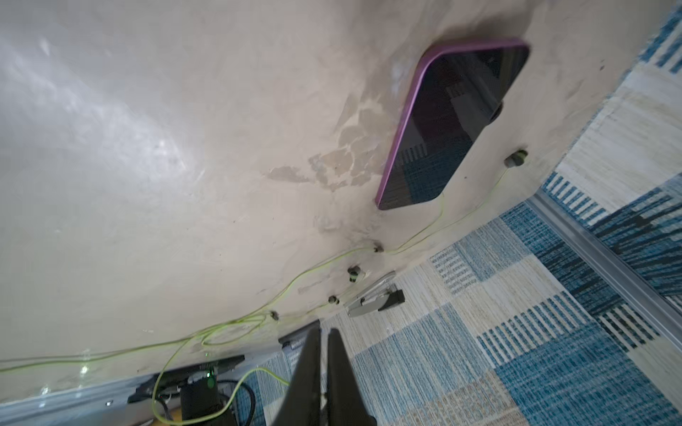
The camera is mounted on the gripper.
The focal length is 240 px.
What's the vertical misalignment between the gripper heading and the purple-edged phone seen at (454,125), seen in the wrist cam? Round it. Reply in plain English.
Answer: In the wrist view, the vertical jog that puts the tool tip in line with the purple-edged phone seen at (454,125) is 6 cm up.
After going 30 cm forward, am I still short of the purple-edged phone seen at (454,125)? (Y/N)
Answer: N
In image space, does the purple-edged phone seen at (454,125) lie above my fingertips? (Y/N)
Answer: Y.
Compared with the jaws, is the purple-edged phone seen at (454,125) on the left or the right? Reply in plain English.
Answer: Horizontally, the purple-edged phone seen at (454,125) is offset from the gripper to the right.
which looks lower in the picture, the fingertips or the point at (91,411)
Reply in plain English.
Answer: In the picture, the point at (91,411) appears lower than the fingertips.
